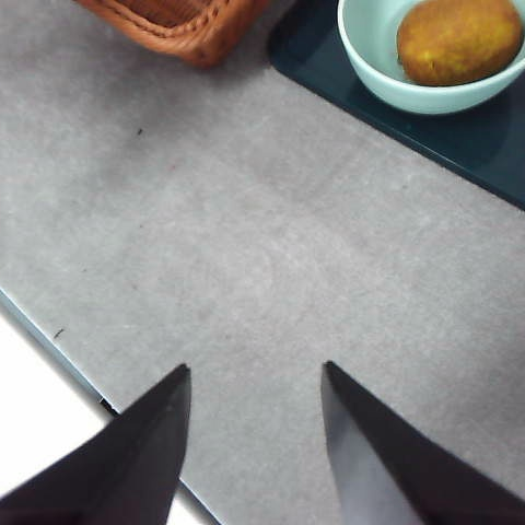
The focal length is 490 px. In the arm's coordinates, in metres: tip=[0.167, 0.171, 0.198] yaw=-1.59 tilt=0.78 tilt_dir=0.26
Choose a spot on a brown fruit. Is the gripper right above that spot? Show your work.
Brown fruit: at (461, 41)
Where the gripper would land: (332, 422)
Error right in the image ≈ 0.087 m
Error up in the image ≈ 0.204 m
Image right, in the arm's axes = (cos(yaw), sin(yaw)) = (cos(-1.59), sin(-1.59)) = (-0.019, -1.000)
Image up, in the arm's axes = (-sin(yaw), cos(yaw)) = (1.000, -0.019)
Move = error right · image right + error up · image up = 0.087 · (-0.019, -1.000) + 0.204 · (1.000, -0.019) = (0.202, -0.091) m
Goal = tip + move = (0.167, 0.171) + (0.202, -0.091) = (0.369, 0.080) m
Length of the move = √(0.202² + (-0.091)²) = 0.222 m
Lined up (within 0.02 m)? 0.222 ≥ 0.02, so no
